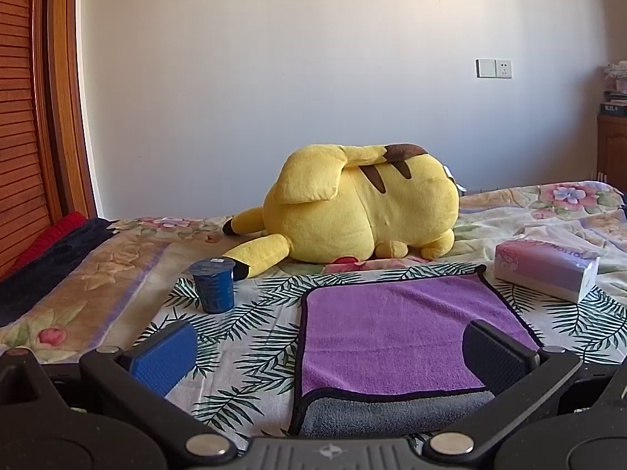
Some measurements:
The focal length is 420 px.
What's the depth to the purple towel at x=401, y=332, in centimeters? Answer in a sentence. The distance between the lens and the purple towel at x=401, y=332 is 48 cm.
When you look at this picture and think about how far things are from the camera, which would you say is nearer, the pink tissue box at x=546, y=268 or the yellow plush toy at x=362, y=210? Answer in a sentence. Between the pink tissue box at x=546, y=268 and the yellow plush toy at x=362, y=210, the one closer to the camera is the pink tissue box.
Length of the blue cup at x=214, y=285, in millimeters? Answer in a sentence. Judging from the image, the blue cup at x=214, y=285 is about 77 mm long.
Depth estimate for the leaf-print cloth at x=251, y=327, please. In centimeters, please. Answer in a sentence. The leaf-print cloth at x=251, y=327 lies at roughly 52 cm from the camera.
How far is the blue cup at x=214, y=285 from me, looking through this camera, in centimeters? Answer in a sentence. The distance between the lens and the blue cup at x=214, y=285 is 54 cm.
